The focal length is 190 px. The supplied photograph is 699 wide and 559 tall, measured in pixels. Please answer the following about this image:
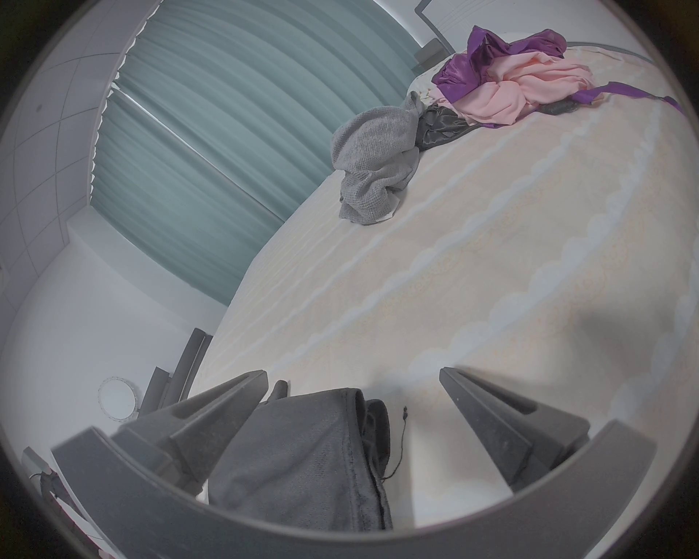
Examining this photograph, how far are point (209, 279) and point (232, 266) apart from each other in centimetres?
45.2

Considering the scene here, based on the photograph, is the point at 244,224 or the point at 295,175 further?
the point at 244,224

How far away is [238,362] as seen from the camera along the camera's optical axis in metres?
0.347

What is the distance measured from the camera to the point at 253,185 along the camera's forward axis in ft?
4.358

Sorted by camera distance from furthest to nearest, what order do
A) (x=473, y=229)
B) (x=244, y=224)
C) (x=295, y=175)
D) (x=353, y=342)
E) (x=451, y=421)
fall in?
(x=244, y=224), (x=295, y=175), (x=353, y=342), (x=473, y=229), (x=451, y=421)

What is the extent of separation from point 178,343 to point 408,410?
2.912m

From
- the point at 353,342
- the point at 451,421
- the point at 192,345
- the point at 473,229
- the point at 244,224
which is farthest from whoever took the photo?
the point at 192,345

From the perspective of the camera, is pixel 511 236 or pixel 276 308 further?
pixel 276 308

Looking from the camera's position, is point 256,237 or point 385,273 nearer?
point 385,273

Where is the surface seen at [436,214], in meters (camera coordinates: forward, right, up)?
(0.171, 0.086, 0.064)

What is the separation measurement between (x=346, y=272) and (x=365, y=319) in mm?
84

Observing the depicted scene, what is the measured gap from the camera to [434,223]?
16.7 centimetres

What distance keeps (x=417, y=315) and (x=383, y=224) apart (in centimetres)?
14.2

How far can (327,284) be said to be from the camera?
25.1 centimetres

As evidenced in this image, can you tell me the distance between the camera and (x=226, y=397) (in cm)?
5.7

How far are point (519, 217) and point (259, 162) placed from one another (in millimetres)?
1608

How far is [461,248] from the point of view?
13.0 cm

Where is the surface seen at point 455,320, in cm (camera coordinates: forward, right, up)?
(10.6, 6.6, -2.5)

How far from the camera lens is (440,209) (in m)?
0.172

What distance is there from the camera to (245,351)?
1.140 ft

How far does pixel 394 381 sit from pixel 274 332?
9.38 inches

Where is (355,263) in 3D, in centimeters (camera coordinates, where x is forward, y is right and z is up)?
(22.9, 0.8, 2.0)

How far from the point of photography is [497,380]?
0.071m
